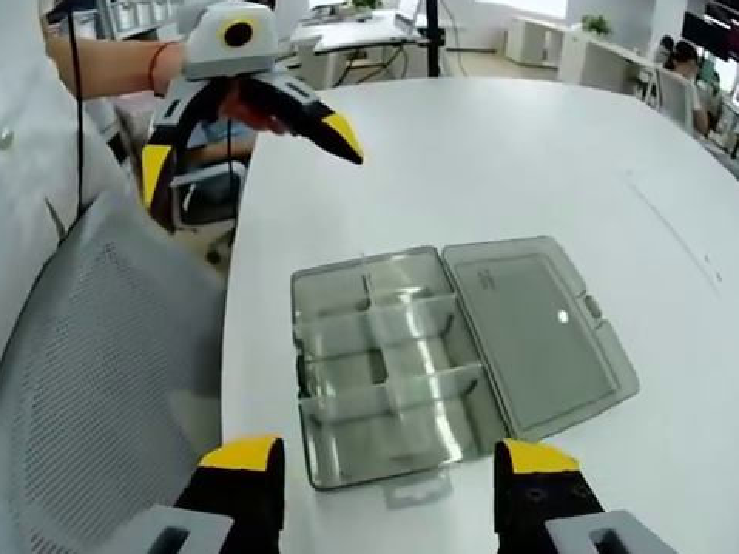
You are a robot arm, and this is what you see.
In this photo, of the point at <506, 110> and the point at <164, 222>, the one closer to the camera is the point at <506, 110>.
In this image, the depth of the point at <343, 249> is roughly 325 mm.
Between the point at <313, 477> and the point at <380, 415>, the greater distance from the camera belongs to the point at <380, 415>.
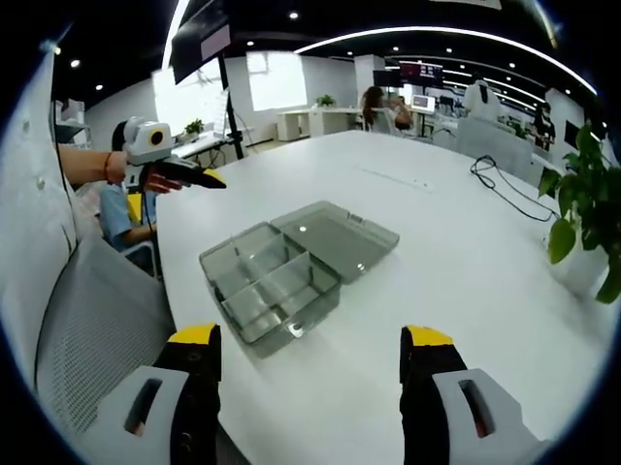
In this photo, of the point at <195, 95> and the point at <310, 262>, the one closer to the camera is the point at <310, 262>.
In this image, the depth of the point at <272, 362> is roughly 178 mm.
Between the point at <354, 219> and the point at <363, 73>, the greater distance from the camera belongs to the point at <363, 73>.
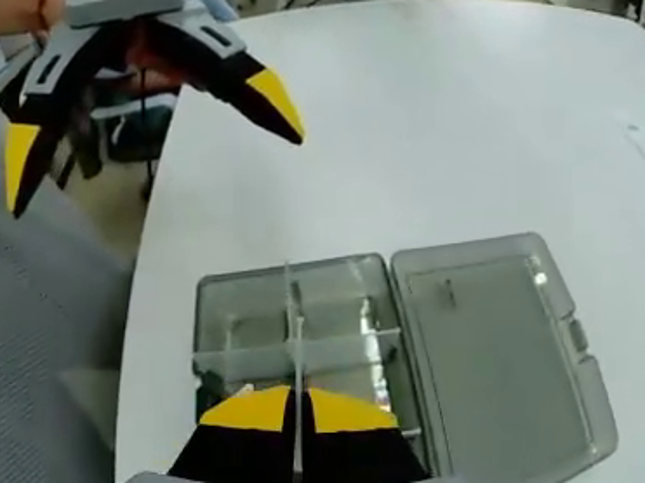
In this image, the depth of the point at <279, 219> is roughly 302 mm.
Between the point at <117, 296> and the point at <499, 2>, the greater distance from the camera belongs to the point at <499, 2>.
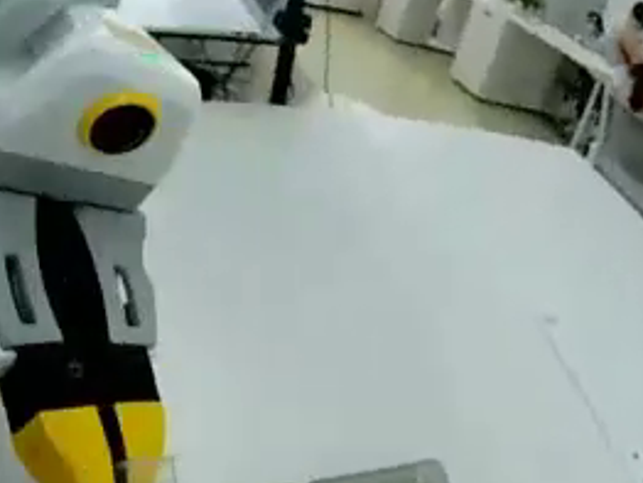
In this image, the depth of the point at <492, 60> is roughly 3643 mm.
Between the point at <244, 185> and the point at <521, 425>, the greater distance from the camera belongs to the point at <244, 185>.
